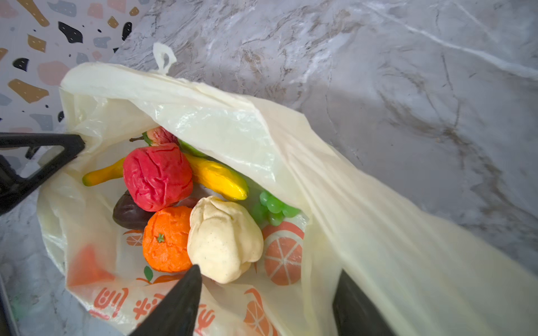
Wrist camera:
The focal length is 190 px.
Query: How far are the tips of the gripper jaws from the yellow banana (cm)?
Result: Roughly 13.5 cm
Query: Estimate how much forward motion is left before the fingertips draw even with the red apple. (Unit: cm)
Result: Roughly 10.2 cm
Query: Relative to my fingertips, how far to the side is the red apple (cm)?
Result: 11.0 cm left
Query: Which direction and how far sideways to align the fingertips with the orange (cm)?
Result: 10.5 cm left
